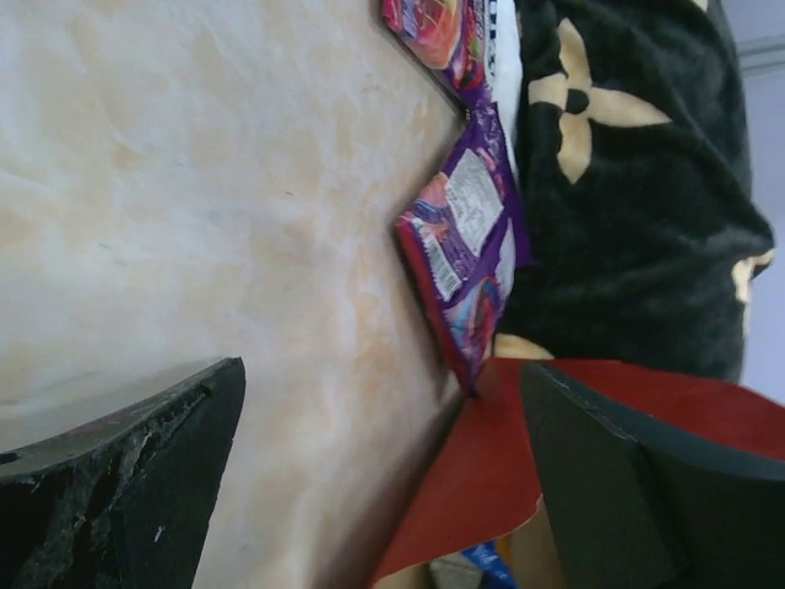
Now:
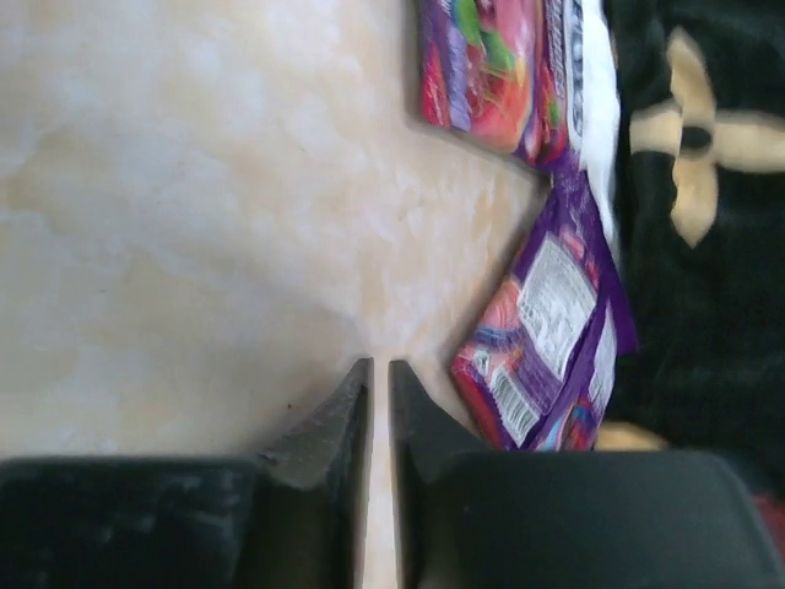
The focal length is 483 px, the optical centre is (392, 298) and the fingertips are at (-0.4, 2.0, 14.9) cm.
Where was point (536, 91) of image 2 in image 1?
[463, 24]
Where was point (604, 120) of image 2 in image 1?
[510, 74]
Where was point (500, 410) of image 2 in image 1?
[432, 268]
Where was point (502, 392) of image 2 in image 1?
[433, 255]
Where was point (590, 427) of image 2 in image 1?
[496, 306]
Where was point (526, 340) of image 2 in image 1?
[451, 218]
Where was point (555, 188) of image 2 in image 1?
[472, 115]
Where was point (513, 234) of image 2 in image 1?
[439, 147]
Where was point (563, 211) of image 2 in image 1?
[479, 132]
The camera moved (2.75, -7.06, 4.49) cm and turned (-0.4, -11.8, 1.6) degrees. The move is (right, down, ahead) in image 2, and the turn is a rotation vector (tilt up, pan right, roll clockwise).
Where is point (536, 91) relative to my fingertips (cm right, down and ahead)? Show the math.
Match in image 1: (463, 24)
Lens distortion: small
Corrected for the turn = (463, 24) rotated by (0.4, 11.8, -1.6) degrees = (561, 2)
Shift in y = 2 − 91 = -89 px
Pixels from centre = 2 − 298 = -296 px
Depth = (focal length × move down − pixels from centre × move ahead) ÷ shift = (483 × (-7.06) − (-296) × 4.49) ÷ (-89) = (-3409.98 − (-1329.04)) ÷ (-89) = -2080.94 ÷ (-89) = 23.4 cm
Right of the camera = (x − centre x) × depth ÷ focal length = (536 − 392) × 23.4 ÷ 483 = 7.0 cm
Down from the camera = (y − centre y) × depth ÷ focal length = (91 − 298) × 23.4 ÷ 483 = -10.0 cm
From the fingertips = (right, down, depth) − fingertips = (7.0, -10.0, 23.4) − (-0.4, 2.0, 14.9) = (7.4, -12.0, 8.5) cm
Would closing now pinch that exact spot? no
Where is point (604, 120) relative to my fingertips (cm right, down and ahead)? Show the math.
Match in image 1: (510, 74)
Lens distortion: small
Corrected for the turn = (510, 74) rotated by (0.4, 11.8, -1.6) degrees = (616, 48)
Shift in y = 48 − 120 = -72 px
Pixels from centre = 48 − 298 = -250 px
Depth = (focal length × move down − pixels from centre × move ahead) ÷ shift = (483 × (-7.06) − (-250) × 4.49) ÷ (-72) = (-3409.98 − (-1122.5)) ÷ (-72) = -2287.48 ÷ (-72) = 31.8 cm
Right of the camera ≈ 14.1 cm
Down from the camera ≈ -11.8 cm
From the fingertips = (right, down, depth) − fingertips = (14.1, -11.8, 31.8) − (-0.4, 2.0, 14.9) = (14.5, -13.8, 16.9) cm
Would closing now pinch that exact spot? no
